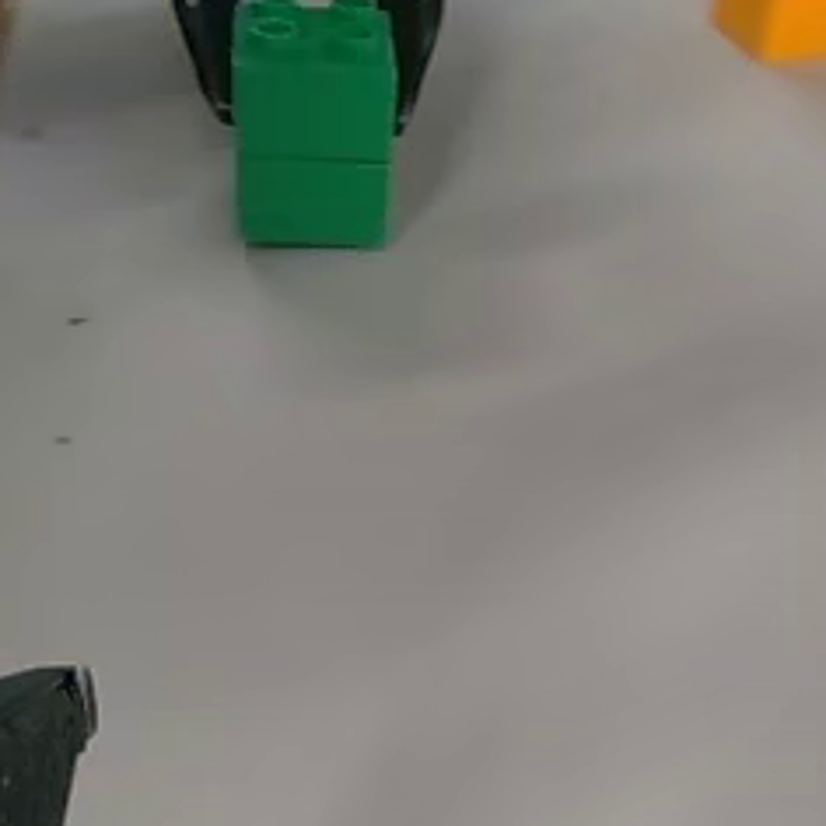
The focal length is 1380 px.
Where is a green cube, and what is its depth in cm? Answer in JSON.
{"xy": [309, 71], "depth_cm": 26.5}
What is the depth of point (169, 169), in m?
0.317
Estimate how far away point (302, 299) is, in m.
0.287
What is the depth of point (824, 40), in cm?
37.7
